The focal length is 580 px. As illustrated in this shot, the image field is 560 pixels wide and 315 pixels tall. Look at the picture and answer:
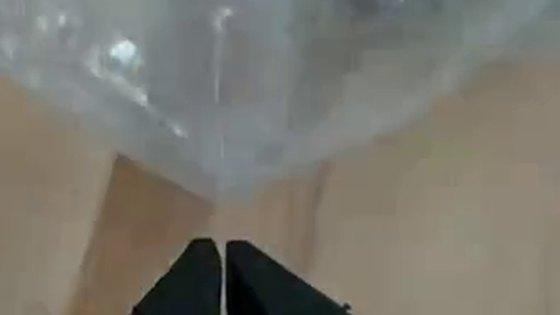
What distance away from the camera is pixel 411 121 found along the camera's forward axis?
0.578 ft

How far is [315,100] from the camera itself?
17.7cm

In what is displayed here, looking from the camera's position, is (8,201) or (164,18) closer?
(8,201)

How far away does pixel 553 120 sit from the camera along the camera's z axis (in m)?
0.179

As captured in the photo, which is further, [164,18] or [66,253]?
[164,18]

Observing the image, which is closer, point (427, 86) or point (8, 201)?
point (8, 201)

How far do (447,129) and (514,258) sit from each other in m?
0.039

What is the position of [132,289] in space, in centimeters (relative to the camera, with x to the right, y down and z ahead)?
(-4.1, 3.7, 15.4)

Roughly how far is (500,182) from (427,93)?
32mm

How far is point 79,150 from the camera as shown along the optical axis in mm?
166

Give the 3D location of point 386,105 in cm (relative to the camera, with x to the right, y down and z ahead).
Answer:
(3.0, -1.5, 17.7)

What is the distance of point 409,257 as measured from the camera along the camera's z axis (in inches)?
6.43

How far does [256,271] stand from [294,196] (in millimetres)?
78

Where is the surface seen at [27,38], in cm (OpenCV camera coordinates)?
(-8.2, -3.9, 17.7)

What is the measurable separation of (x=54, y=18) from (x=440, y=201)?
0.430 ft

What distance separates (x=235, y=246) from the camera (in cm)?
10.1

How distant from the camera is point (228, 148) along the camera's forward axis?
6.69 inches

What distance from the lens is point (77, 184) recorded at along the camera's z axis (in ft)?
0.534

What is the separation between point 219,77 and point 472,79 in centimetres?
7.4

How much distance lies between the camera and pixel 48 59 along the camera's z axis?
0.175 m

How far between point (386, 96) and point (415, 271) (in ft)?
0.168
